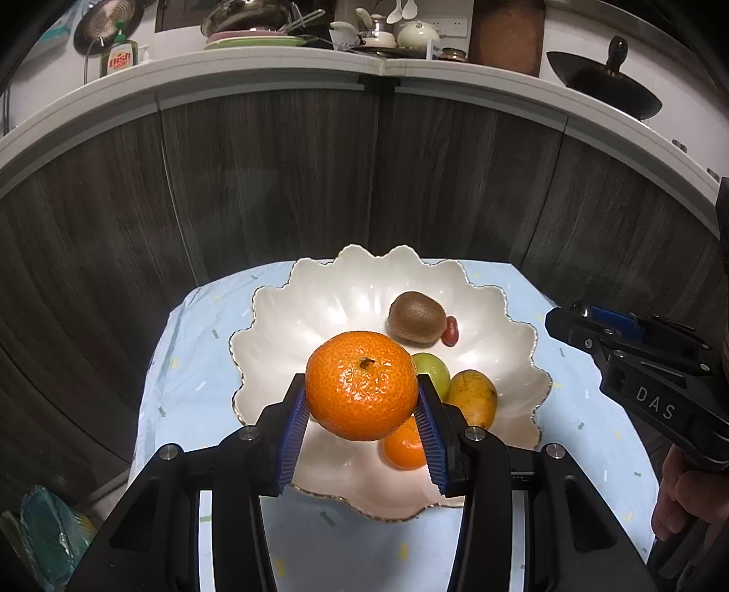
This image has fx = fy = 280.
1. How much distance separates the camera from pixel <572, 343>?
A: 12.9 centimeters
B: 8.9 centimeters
A
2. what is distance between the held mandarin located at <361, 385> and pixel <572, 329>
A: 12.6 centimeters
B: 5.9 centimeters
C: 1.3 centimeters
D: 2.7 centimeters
A
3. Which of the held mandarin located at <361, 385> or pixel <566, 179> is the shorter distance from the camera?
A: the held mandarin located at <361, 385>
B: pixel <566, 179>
A
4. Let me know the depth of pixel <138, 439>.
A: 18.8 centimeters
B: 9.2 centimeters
A
